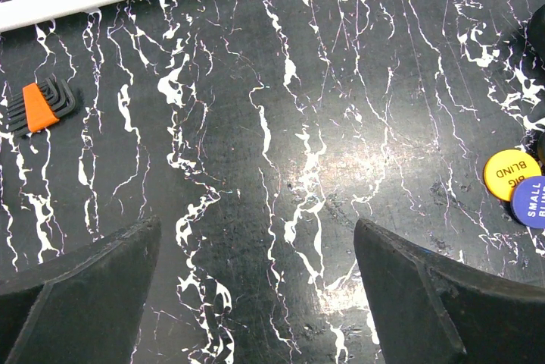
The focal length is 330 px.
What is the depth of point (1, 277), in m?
0.340
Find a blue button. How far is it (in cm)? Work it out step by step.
Pixel: (537, 195)
Edge pixels: (538, 176), (538, 227)
Span in the image = 227 - 176 = 51 px
Physical span ≈ 4.7 cm
Distance from the camera = focal length * physical span / span in the image = 330 * 4.7 / 51 = 30.4 cm
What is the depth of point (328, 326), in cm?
30.5
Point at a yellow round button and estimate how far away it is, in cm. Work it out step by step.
Pixel: (511, 166)
Edge pixels: (488, 189), (529, 154)
Span in the image = sqrt((529 - 488)^2 + (189 - 154)^2) = 54 px
Physical span ≈ 5.0 cm
Distance from the camera = focal length * physical span / span in the image = 330 * 5.0 / 54 = 30.6 cm
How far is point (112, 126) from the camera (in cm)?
34.7
